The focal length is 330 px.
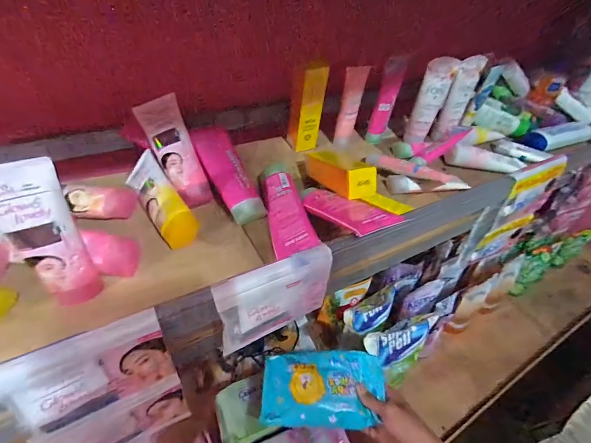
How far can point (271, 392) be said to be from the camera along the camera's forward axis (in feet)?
1.646

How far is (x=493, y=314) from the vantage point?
2.764 feet

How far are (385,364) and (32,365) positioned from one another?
1.750ft

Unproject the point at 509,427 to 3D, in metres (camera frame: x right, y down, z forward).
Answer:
(0.465, 0.449, 0.713)

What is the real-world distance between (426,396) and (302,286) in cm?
56.9

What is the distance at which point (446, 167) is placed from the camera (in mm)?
565

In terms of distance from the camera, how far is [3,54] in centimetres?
46.5

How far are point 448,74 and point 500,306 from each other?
606 millimetres

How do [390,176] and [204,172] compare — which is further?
[390,176]

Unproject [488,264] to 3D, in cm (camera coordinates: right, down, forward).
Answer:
(46.6, 10.3, 79.0)

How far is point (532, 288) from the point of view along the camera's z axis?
0.871 metres

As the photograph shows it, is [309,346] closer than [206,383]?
No

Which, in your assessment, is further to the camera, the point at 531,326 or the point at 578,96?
the point at 531,326

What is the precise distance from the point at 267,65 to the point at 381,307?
0.503 meters

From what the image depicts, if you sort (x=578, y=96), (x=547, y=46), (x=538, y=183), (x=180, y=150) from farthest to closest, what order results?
(x=578, y=96) > (x=547, y=46) > (x=538, y=183) > (x=180, y=150)

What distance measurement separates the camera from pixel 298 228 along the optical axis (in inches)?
15.78

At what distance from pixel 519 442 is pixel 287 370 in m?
0.581

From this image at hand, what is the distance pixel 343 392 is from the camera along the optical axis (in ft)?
1.616

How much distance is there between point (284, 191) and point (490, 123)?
498 mm

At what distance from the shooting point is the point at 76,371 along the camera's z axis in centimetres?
23.2

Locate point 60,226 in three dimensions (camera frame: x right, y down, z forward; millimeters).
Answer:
(-199, 4, 277)

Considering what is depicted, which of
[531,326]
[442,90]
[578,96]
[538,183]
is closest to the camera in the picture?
[538,183]

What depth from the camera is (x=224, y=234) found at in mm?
421
